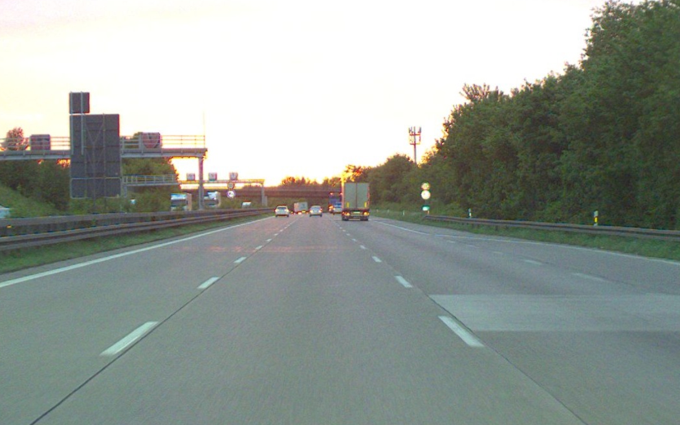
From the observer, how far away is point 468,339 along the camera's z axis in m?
23.8

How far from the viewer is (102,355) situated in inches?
824

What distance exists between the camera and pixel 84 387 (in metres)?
17.4

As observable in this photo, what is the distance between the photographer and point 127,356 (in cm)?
2090
